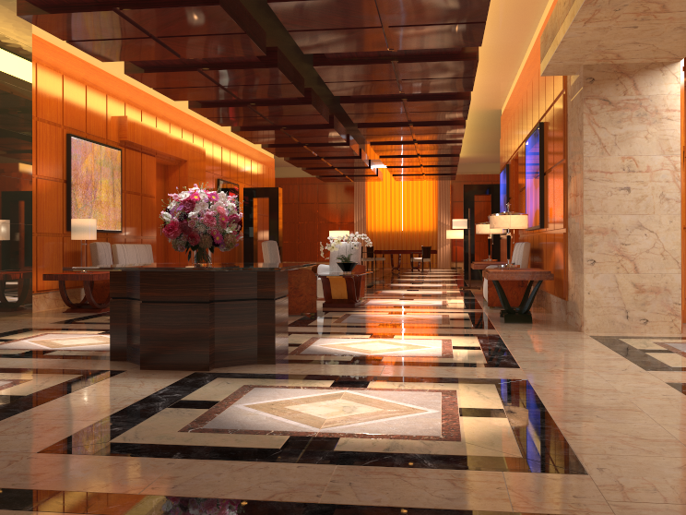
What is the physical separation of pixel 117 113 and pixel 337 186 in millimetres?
19956

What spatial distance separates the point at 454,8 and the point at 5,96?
576 centimetres

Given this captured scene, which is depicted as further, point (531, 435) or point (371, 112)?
point (371, 112)

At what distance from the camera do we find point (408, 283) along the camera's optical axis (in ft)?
63.5

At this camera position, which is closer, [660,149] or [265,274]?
[265,274]

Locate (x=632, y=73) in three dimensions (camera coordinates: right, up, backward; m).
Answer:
(2.92, 1.86, -8.36)

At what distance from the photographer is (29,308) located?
425 inches

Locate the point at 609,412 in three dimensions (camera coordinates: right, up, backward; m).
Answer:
(1.42, -0.82, -4.44)

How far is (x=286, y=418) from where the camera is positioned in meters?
4.23

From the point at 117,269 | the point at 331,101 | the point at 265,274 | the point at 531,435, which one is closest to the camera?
the point at 531,435

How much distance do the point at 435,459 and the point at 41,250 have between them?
9124mm

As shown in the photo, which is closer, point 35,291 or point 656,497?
point 656,497

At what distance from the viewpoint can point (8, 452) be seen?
11.5 feet

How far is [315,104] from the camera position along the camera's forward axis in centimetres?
1421

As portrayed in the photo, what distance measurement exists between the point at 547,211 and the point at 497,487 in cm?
833

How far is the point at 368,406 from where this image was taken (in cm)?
456

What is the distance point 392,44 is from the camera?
9819 millimetres

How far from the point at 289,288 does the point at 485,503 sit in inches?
299

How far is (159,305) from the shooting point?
5.85 meters

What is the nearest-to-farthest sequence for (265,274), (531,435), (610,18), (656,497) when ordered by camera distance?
(656,497) < (531,435) < (265,274) < (610,18)

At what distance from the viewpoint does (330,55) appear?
10638mm

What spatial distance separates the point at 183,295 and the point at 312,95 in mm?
8553

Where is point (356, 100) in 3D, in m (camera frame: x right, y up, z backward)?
(0.22, 2.63, -13.66)
